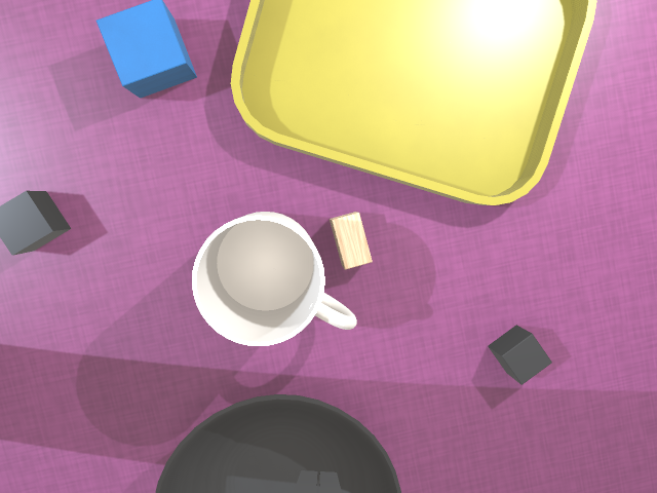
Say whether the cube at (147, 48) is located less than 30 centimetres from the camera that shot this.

no

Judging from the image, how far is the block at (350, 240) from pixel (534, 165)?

16.4 centimetres

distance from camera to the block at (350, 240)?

44.0 centimetres

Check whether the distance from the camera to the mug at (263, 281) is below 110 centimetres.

yes

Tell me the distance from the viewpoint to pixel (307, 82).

45.0 centimetres

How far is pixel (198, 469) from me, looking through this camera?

45.5 centimetres

